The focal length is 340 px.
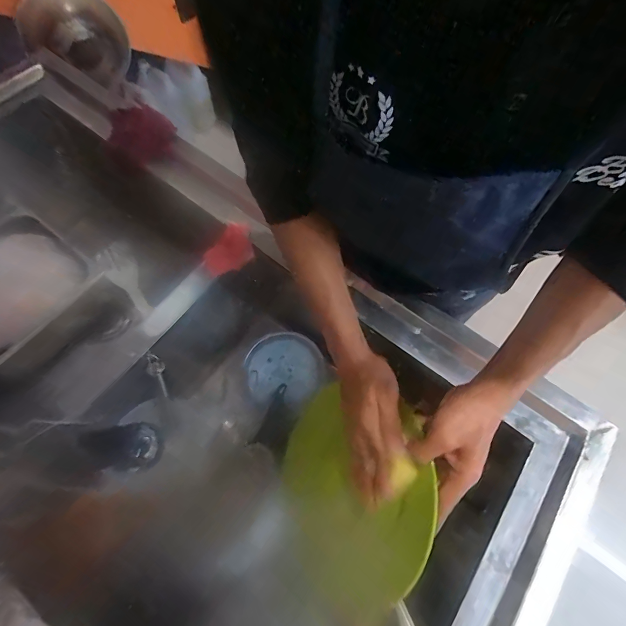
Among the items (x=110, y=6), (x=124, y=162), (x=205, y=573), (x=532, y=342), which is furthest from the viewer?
(x=110, y=6)

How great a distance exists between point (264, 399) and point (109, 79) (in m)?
1.089

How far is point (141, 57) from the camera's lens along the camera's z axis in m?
1.392

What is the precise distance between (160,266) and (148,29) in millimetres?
906

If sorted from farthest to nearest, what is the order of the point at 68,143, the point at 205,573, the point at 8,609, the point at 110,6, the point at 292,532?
the point at 110,6, the point at 68,143, the point at 292,532, the point at 205,573, the point at 8,609

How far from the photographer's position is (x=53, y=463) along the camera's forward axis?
1.556ft

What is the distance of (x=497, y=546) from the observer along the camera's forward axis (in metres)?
0.428

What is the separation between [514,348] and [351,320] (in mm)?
170

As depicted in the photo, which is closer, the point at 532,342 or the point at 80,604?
the point at 532,342

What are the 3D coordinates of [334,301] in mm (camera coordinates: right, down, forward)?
(25, -14, 400)

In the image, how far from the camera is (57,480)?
473 millimetres

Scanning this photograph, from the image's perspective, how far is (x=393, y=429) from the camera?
365mm

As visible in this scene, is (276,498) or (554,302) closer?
(554,302)

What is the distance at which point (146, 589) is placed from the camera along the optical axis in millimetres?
471

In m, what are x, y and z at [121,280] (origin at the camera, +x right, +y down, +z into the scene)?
(-0.463, -0.080, 0.825)

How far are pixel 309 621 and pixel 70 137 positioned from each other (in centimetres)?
116.5

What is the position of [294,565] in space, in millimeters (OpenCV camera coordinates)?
(-29, 378, 525)

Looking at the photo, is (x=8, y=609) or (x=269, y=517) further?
(x=269, y=517)

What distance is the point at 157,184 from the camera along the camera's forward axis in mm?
823

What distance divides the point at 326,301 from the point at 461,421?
7.31 inches

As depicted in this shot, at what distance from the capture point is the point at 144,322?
50.1 centimetres

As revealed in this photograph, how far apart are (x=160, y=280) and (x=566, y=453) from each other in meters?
0.924

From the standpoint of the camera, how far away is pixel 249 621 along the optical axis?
0.468 meters
